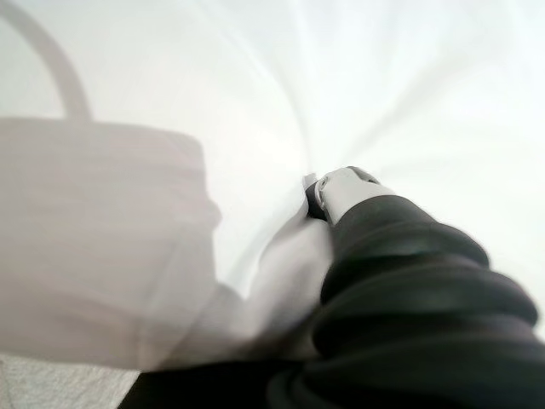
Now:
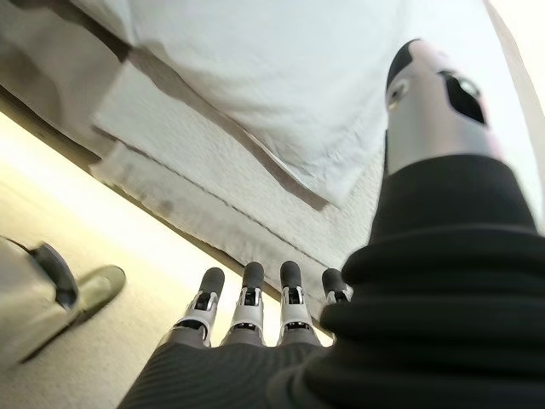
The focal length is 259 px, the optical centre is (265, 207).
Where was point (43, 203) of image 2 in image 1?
out of view
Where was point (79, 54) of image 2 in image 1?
out of view
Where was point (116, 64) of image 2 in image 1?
out of view
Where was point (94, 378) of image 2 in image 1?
out of view
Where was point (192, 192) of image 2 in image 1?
out of view
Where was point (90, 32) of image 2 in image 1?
out of view
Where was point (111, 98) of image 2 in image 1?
out of view
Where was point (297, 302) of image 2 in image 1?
moved
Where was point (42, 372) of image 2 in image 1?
out of view
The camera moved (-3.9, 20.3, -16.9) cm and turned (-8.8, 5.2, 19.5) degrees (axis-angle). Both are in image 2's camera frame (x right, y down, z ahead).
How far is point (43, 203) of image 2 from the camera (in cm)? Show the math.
Same point in image 1: out of view, so can't triangulate
Depth ~ 45.5 cm
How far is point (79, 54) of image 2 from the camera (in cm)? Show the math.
Same point in image 1: out of view, so can't triangulate
Depth ~ 28.4 cm
